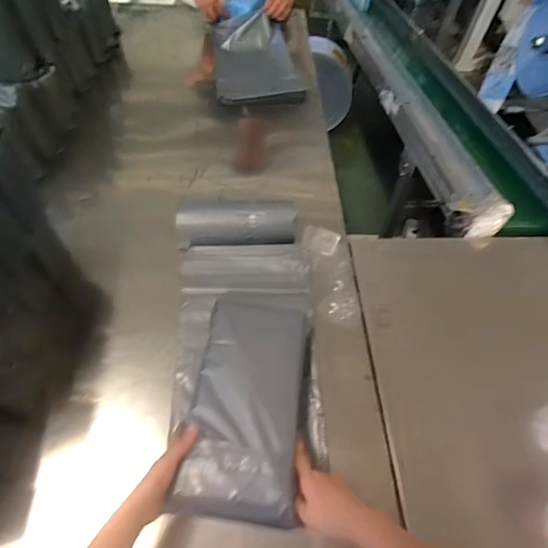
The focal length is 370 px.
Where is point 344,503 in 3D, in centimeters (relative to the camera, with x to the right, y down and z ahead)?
(9.2, 30.1, 49.0)

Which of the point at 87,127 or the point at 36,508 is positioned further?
the point at 87,127

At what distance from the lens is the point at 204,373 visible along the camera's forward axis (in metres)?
0.592

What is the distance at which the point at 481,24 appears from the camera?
1.811 meters

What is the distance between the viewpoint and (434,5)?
6.168 ft

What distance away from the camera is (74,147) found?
98.4cm

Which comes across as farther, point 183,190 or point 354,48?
point 354,48

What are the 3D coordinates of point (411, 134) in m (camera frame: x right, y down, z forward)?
(0.425, -0.432, 1.152)

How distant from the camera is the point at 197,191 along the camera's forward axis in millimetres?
929

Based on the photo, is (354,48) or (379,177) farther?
(379,177)

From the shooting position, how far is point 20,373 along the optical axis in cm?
59.3

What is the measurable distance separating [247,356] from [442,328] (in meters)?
0.583

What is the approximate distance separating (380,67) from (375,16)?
35.1 cm

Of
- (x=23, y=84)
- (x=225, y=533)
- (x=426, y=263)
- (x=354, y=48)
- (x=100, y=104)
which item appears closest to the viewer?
(x=225, y=533)

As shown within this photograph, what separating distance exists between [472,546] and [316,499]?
0.266 metres

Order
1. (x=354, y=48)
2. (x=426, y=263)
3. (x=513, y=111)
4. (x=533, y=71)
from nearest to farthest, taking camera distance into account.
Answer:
(x=426, y=263) → (x=354, y=48) → (x=533, y=71) → (x=513, y=111)

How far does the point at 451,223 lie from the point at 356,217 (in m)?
1.299

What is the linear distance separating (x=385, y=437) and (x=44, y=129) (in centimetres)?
98.6

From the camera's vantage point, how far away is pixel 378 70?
4.277 feet

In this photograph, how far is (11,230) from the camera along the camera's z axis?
0.595 metres

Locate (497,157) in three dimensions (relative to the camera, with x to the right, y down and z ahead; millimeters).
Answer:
(620, -321, 1034)

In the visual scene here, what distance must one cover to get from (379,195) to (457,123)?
0.972 m

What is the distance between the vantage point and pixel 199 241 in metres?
0.811
